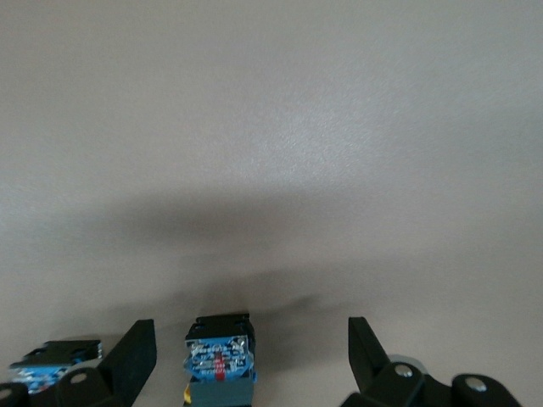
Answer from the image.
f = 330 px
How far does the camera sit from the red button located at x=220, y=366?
17.3 cm
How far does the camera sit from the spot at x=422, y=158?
19.5 cm
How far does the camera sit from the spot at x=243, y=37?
18.7 cm
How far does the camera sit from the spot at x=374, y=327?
20.2 cm
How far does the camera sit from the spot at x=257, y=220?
19.6 cm
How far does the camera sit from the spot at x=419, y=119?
19.3 cm
